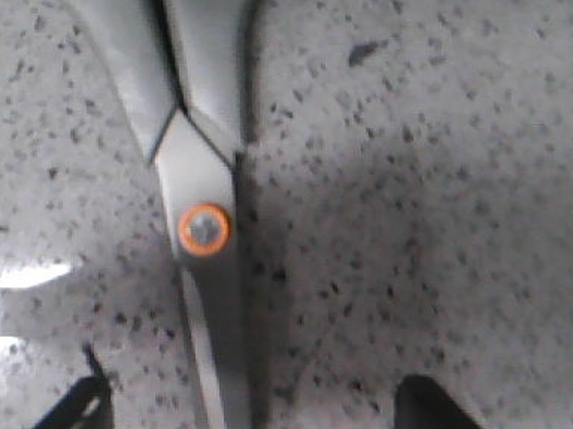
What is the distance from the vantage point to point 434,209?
166 millimetres

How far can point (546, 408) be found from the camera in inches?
6.85

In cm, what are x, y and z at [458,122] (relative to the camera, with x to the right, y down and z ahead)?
(3.8, -2.0, 16.5)

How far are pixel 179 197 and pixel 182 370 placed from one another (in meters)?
0.041

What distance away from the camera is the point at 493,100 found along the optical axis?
16.6 centimetres

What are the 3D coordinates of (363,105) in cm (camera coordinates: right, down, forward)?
(1.7, -2.4, 16.3)

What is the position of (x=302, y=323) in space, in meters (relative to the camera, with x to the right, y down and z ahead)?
(0.004, 0.025, 0.166)

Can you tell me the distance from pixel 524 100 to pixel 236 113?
2.58 inches

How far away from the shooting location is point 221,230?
0.152m

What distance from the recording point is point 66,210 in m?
0.158

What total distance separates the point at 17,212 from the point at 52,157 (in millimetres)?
14

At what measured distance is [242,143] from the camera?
152mm

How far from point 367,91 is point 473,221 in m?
0.038

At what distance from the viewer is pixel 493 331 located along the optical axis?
0.171m

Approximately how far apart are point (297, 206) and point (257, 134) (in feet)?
0.060

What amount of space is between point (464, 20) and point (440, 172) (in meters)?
0.034

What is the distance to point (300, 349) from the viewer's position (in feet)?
0.546

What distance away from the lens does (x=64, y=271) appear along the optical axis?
6.26 inches
